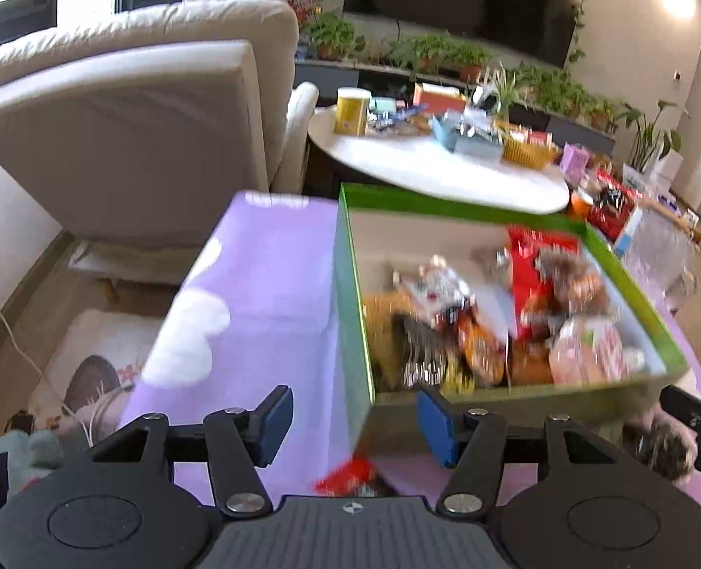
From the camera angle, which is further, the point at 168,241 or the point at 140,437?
the point at 168,241

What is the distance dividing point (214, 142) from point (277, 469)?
0.462 meters

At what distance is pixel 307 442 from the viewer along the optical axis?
20.6 centimetres

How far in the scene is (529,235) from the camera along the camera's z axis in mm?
292

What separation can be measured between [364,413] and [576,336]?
0.172 m

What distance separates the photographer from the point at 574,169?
6.915 feet

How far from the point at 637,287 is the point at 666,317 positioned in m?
0.173

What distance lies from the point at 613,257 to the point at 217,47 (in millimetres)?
516

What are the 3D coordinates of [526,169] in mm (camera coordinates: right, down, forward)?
(490, -330, 925)

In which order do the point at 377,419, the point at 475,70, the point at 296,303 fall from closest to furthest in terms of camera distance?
the point at 377,419 < the point at 296,303 < the point at 475,70

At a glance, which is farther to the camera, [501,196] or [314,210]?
[501,196]

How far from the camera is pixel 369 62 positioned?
6.813 feet

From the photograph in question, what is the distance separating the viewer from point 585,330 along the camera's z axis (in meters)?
0.234

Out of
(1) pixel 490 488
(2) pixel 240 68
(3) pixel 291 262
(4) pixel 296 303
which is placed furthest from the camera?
(2) pixel 240 68

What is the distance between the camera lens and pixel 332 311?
29.1 centimetres

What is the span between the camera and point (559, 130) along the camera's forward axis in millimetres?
2170

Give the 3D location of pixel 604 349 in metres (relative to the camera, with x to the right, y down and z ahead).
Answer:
(0.189, 0.045, 0.226)

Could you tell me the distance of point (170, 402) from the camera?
0.685 feet

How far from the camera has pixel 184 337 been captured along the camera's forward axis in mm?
249

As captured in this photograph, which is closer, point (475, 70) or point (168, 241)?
point (168, 241)

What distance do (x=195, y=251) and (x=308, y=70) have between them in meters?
1.693

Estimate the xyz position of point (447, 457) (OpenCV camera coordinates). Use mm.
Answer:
(27, 48, 92)

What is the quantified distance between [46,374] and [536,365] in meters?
1.038
